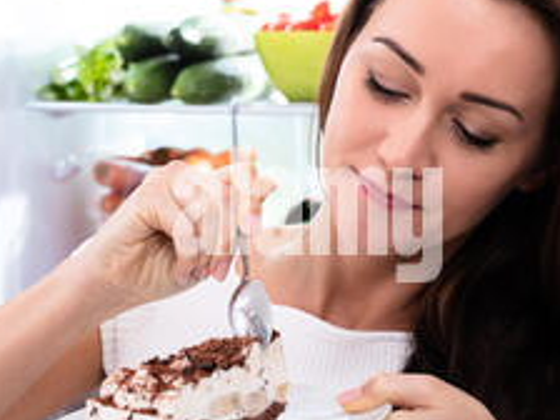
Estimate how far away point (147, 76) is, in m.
2.43
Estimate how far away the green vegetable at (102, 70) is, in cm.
247.9
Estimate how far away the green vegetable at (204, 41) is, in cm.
244.7
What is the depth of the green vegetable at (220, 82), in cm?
240.5
